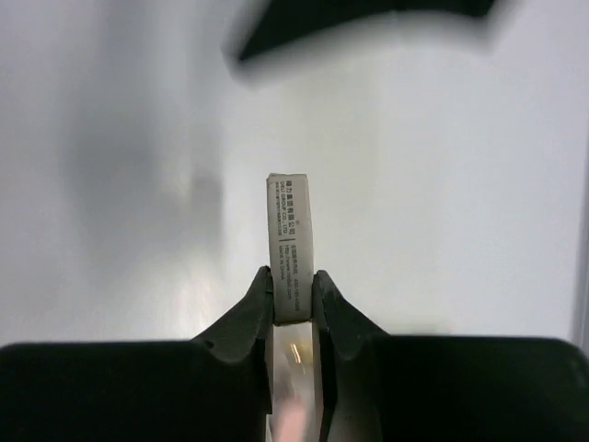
estimated width of the white labelled eraser seen at [289, 204] - 1.8 centimeters
the white labelled eraser seen at [289, 204] len - 6.1 centimeters
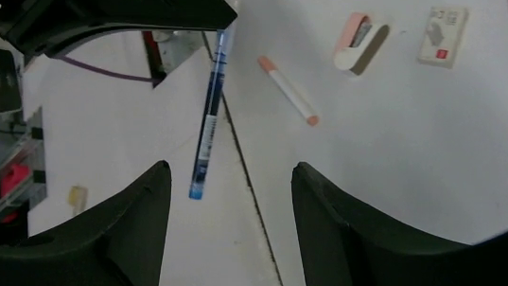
the white eraser seen at [446, 21] len - 5.6 centimeters
